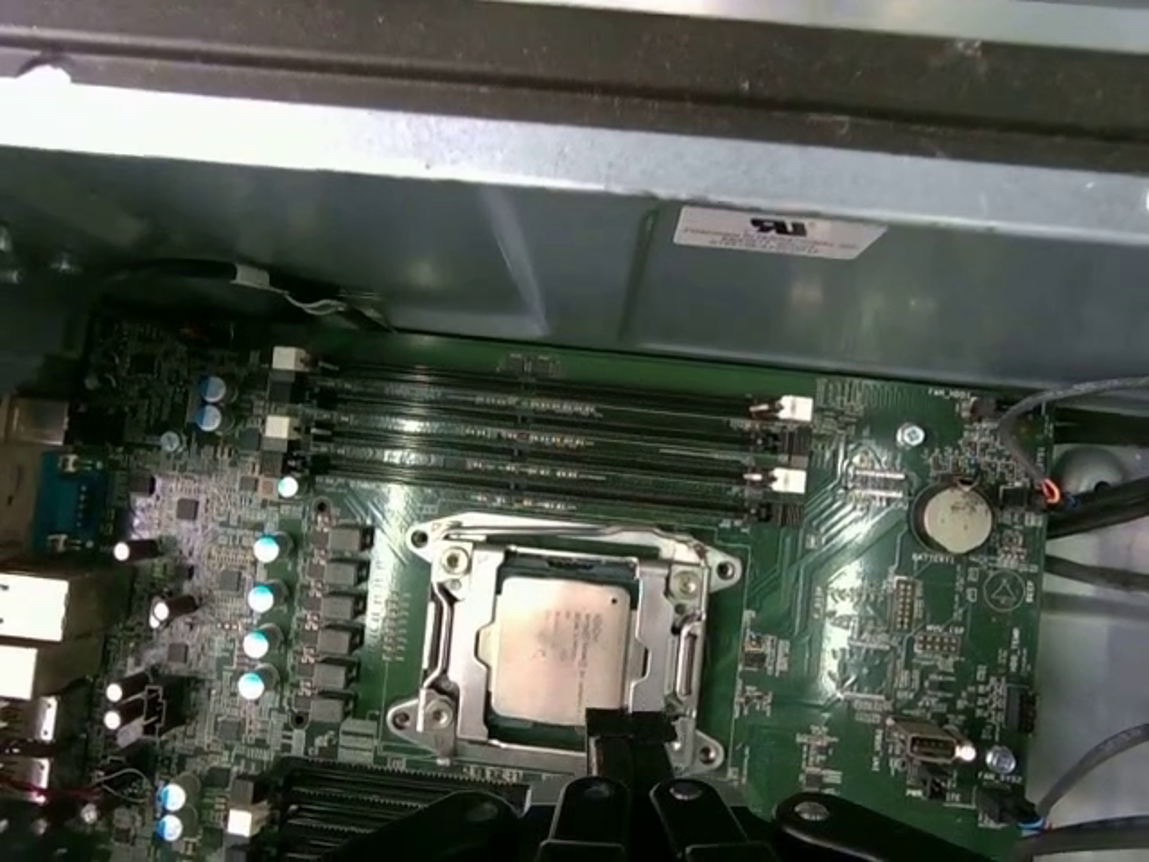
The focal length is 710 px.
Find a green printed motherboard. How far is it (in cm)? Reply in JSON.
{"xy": [316, 494], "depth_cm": 22.2}
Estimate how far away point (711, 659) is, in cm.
21.6
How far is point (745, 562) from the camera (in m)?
0.217
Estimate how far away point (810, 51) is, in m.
0.070
